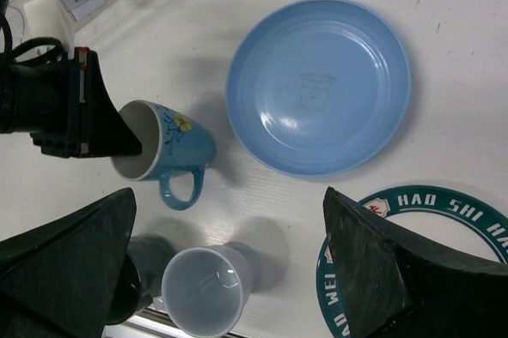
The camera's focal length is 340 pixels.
A scanner reads this picture one horizontal line at a time, beginning with the top line. Which of the dark mug located at [149, 253] or the blue mug located at [178, 146] does it reach first?
(A) the dark mug
(B) the blue mug
Answer: (B)
If the photo is revealed on screen with a downward wipe, which of the handle located at [173, 202] or the dark mug located at [149, 253] shows up first?
(A) the handle
(B) the dark mug
Answer: (A)
Placing a thin print of this photo face up on a lightbox and looking down, which side would the handle located at [173, 202] appear on: right or left?
(A) right
(B) left
Answer: (B)
If this image is rotated 90 degrees clockwise, would the dark mug located at [149, 253] end up below or above the gripper?
(A) below
(B) above
Answer: (B)
